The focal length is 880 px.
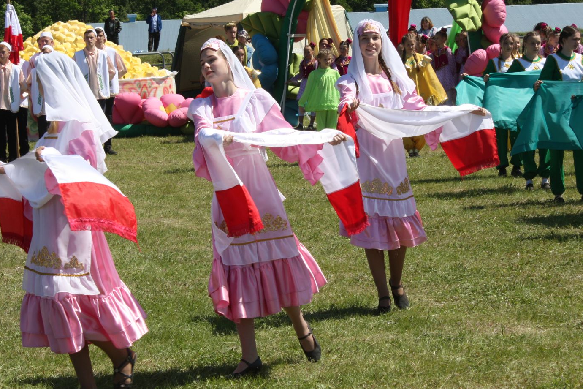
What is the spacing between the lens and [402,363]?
539cm

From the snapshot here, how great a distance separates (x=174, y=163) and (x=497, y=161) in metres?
8.80

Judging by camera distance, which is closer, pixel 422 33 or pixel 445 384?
pixel 445 384

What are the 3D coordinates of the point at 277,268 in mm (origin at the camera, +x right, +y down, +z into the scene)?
(-83, 440, 5244)

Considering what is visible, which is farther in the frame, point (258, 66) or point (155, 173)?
point (258, 66)

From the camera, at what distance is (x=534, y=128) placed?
10242 millimetres

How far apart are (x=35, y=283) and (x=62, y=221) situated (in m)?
0.36

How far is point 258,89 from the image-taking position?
5461 millimetres

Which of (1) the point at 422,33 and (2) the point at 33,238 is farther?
(1) the point at 422,33

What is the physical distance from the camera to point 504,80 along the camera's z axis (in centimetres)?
1134

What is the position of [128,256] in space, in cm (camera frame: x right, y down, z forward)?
(-157, 59, 847)

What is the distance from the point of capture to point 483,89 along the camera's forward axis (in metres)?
12.4

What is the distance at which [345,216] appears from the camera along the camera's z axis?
5.62 meters

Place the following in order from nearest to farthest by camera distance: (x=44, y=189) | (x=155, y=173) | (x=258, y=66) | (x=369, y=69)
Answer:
(x=44, y=189) < (x=369, y=69) < (x=155, y=173) < (x=258, y=66)

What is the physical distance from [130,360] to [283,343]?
3.91ft

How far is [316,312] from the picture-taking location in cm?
663

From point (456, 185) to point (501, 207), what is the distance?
166 cm

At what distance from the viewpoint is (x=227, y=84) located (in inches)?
209

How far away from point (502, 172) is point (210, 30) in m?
13.3

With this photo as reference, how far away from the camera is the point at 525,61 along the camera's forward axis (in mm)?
11392

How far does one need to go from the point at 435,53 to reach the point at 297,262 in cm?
1291

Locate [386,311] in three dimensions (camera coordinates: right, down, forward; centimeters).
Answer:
(69, 86, 651)

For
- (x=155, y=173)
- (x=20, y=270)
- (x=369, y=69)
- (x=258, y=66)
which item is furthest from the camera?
(x=258, y=66)
